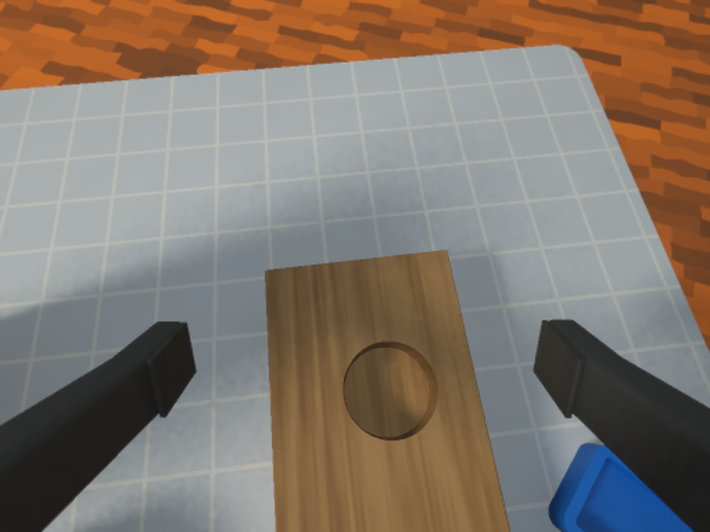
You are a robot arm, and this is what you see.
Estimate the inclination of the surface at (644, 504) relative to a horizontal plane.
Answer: 0 deg
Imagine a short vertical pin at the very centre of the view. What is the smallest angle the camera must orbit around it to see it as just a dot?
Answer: 20 deg
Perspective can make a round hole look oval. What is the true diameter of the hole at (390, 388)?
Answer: 1.4 inches
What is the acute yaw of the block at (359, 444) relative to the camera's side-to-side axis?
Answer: 83 deg
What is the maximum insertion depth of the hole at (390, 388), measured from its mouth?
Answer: 0.6 inches
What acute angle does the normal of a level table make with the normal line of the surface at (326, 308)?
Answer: 0 deg
